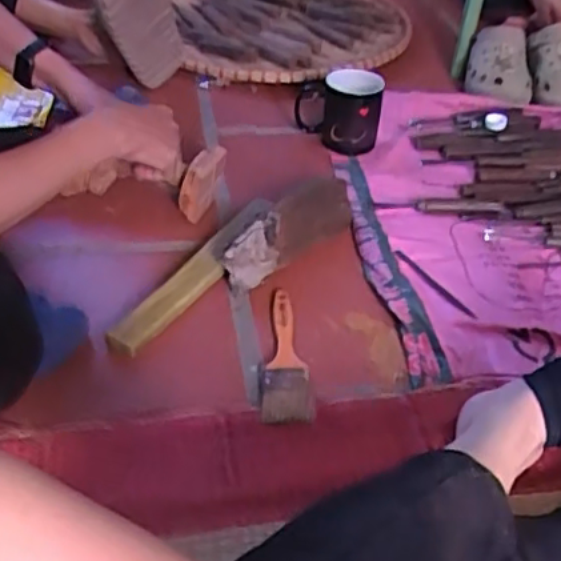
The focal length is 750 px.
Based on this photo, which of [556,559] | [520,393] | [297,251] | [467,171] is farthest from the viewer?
[467,171]

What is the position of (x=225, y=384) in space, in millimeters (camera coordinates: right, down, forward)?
(-51, 97, 707)

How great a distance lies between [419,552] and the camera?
0.43m

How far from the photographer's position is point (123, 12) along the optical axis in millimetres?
961

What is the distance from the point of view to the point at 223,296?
0.79 meters

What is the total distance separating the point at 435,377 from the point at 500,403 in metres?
0.12

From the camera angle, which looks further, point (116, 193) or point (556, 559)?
point (116, 193)

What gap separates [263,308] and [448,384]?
0.695 ft

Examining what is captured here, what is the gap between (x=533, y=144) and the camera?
3.449 feet

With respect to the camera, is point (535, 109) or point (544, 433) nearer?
point (544, 433)

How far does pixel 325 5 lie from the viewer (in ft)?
4.34

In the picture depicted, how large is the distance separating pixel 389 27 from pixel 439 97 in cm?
20.0

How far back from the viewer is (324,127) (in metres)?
1.02

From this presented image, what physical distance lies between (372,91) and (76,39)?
451mm

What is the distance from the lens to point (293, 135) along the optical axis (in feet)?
3.44

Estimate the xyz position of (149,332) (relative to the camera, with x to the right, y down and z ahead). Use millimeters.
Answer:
(-131, 52, 757)

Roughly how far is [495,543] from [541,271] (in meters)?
0.41

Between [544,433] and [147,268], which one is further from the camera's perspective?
[147,268]

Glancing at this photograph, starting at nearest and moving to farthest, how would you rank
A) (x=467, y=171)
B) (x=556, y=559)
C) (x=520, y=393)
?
(x=556, y=559) → (x=520, y=393) → (x=467, y=171)

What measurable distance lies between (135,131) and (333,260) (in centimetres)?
26.4

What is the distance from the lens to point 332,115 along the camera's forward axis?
1.00 metres

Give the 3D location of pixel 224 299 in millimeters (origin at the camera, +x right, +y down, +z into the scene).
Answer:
(-59, 20, 791)

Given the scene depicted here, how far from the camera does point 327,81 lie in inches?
39.71
